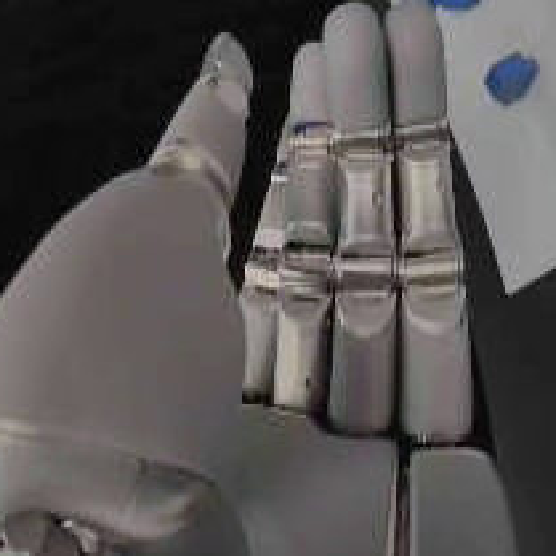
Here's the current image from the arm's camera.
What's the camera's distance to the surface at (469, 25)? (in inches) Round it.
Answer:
7
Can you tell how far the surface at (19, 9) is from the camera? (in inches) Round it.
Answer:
29
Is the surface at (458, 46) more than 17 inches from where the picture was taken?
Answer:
no
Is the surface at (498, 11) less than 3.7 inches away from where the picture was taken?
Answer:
no
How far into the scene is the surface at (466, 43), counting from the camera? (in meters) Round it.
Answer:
0.18
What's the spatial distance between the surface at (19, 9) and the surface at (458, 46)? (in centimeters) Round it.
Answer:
113
